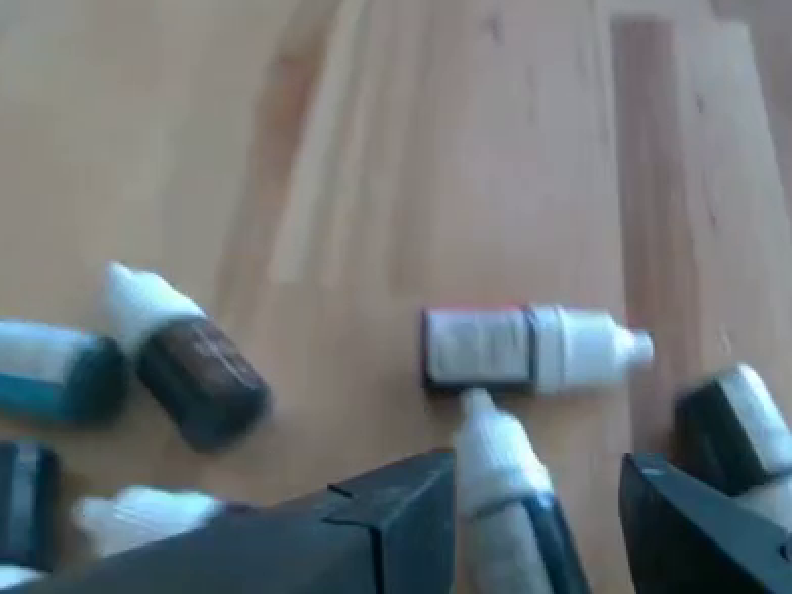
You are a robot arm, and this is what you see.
If crop_x is updated from the small bottle at [205, 384]'s center x to the cap at [502, 473]'s center x, does the crop move toward the right or left?
right
If the camera were centred on the small bottle at [205, 384] and should pan to centre the cap at [502, 473], which pan direction would be an error, left or right?
left
